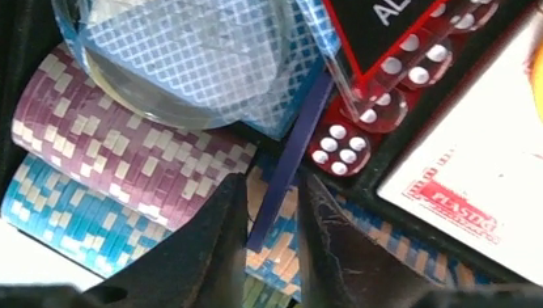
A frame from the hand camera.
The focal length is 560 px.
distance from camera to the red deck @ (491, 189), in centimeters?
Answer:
15.5 cm
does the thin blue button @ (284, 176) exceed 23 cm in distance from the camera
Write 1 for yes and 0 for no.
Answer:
0
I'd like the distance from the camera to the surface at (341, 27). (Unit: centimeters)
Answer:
13.2 cm
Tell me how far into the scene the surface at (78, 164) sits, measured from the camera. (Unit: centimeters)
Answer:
16.7 cm
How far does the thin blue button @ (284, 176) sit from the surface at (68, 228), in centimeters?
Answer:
8.6 cm
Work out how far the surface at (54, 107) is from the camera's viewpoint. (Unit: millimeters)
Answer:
161 mm
